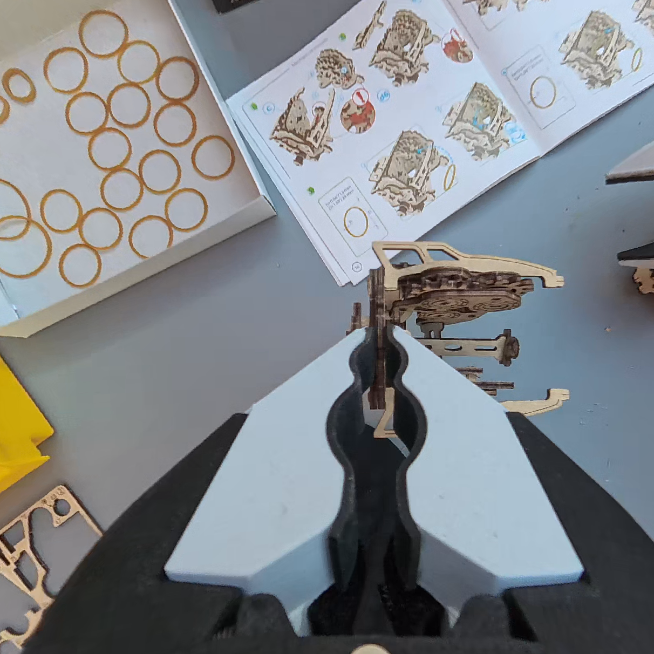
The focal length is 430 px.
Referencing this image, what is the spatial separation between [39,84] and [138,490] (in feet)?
0.89

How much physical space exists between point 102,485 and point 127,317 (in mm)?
113

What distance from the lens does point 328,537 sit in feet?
0.22

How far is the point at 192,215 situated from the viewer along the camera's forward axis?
307mm

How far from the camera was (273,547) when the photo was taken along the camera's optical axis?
67mm

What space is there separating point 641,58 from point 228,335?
0.32m

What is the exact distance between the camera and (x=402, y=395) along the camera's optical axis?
99 mm

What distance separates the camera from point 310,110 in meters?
0.29

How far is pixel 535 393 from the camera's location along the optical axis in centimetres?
26.5

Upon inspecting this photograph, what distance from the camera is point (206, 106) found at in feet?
1.02

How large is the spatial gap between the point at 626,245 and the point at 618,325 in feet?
0.17

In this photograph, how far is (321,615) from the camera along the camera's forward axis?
0.829 ft

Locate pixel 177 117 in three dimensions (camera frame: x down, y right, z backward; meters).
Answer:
(-0.132, -0.092, -0.313)

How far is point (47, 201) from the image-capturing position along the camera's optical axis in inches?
12.60

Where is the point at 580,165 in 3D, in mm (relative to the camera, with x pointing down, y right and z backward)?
(-103, 166, -274)

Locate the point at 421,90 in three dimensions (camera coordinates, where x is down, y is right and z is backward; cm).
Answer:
(-14.4, 6.1, -28.0)
